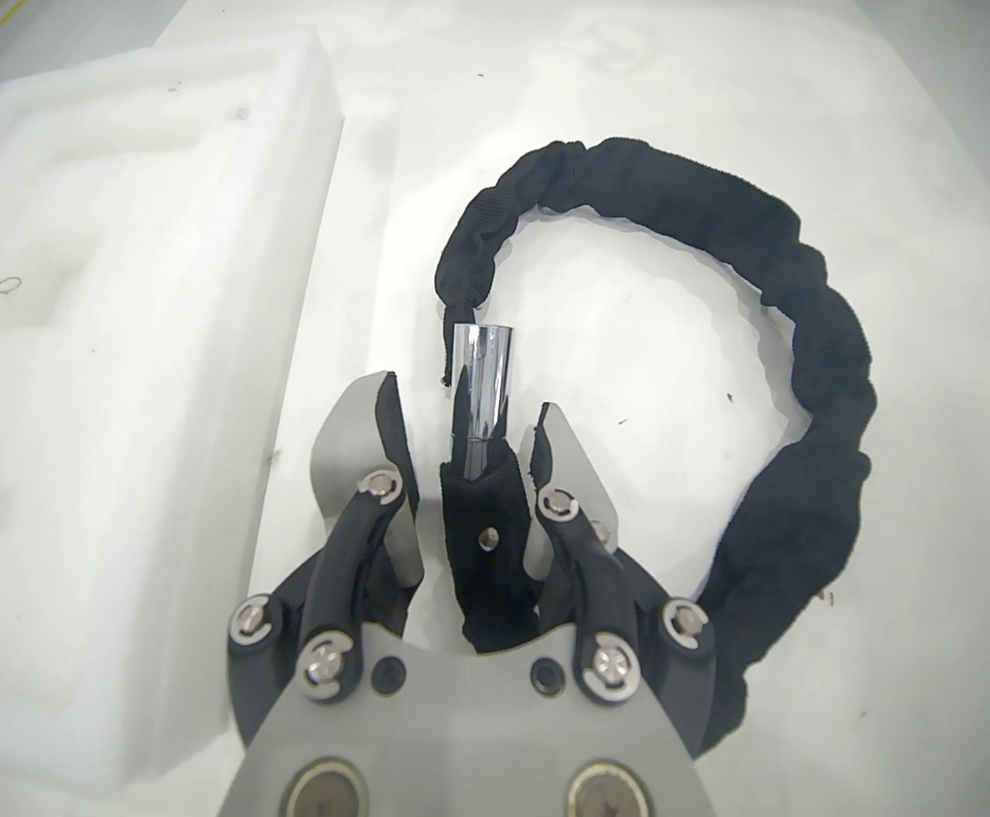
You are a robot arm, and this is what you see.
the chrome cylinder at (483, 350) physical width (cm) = 1.7
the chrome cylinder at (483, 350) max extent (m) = 0.047
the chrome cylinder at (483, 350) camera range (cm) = 11.4
